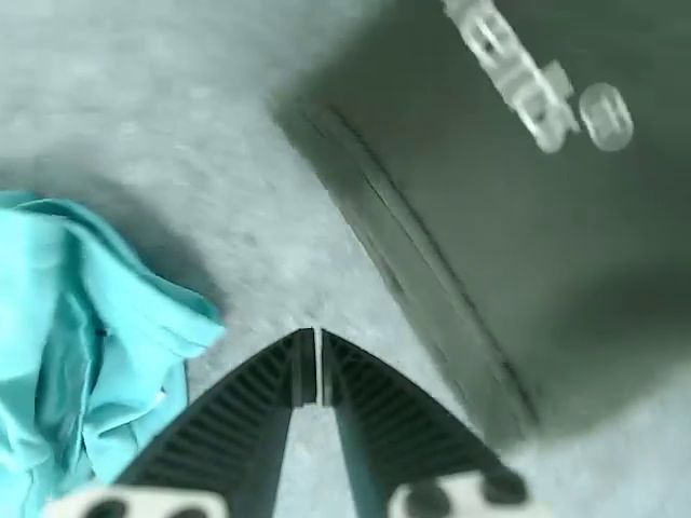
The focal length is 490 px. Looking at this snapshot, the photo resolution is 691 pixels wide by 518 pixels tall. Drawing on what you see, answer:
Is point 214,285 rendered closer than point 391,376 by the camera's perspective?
No

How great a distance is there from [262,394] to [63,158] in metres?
0.129

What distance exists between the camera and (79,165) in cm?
17.9

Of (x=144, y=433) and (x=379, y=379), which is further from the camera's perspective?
(x=144, y=433)

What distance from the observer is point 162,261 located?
18.7 cm

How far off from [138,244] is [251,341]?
2.24 inches

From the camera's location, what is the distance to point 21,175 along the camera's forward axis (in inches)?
7.15

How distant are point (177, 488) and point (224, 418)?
0.060 feet

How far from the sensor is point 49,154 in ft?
0.587

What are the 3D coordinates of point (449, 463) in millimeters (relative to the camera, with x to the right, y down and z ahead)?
(19, 36, 85)

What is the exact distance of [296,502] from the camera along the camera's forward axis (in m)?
0.218

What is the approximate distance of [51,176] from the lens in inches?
7.12

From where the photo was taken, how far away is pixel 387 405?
0.102 meters

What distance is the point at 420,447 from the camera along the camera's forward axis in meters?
0.089

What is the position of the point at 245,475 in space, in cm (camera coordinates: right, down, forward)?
(-1.6, 3.8, 8.5)

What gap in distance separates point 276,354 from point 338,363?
0.015 metres

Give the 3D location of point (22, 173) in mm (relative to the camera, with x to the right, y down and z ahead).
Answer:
(-116, -30, 181)

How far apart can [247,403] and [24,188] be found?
13.8 centimetres

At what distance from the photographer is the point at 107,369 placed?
184 mm

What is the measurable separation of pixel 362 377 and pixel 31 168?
5.86 inches
